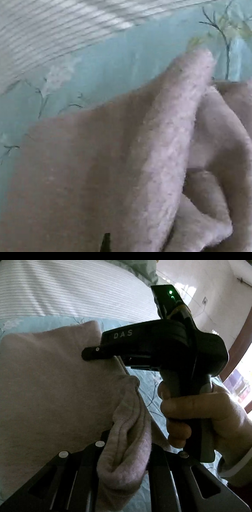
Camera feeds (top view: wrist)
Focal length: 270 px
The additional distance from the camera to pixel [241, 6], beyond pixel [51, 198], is 70 millimetres.
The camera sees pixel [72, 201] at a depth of 158 millimetres.
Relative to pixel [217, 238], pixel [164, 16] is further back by 217 millimetres.
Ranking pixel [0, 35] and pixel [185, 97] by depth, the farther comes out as pixel [0, 35].
